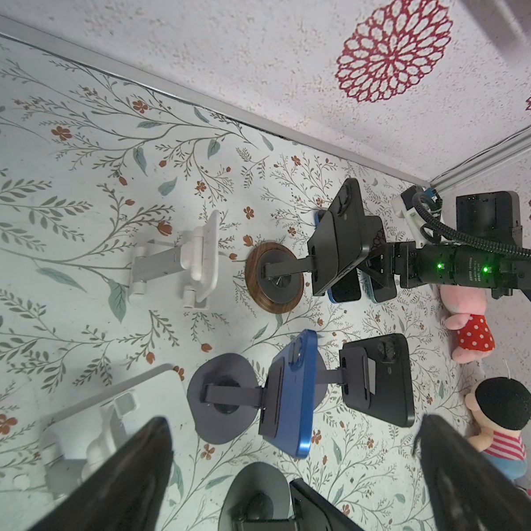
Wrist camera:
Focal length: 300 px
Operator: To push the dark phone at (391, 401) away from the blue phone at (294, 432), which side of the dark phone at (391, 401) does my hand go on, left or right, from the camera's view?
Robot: left
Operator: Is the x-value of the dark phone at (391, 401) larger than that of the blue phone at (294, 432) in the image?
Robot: yes
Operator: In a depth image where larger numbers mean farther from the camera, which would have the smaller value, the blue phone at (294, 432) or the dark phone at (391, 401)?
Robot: the blue phone
